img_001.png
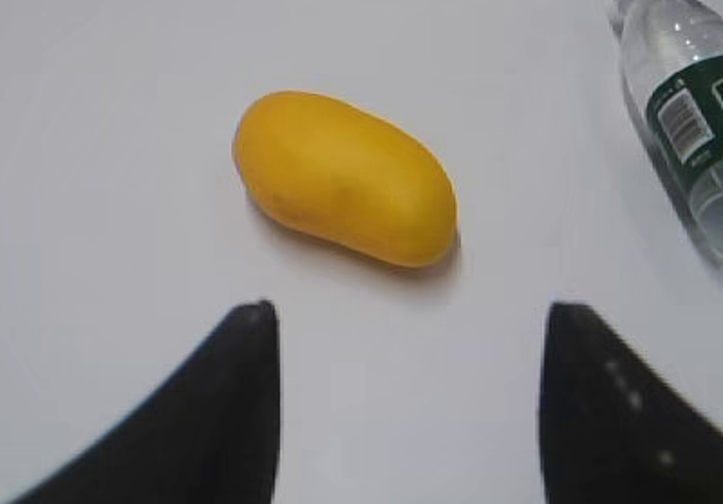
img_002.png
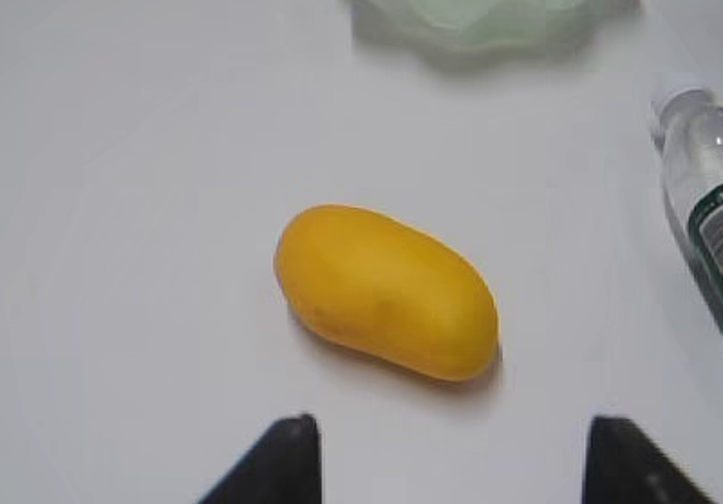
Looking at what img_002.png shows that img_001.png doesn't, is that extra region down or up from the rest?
Up.
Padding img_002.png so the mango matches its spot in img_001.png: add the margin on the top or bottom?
Bottom.
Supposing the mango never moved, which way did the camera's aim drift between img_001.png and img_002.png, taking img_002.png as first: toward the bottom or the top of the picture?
The bottom.
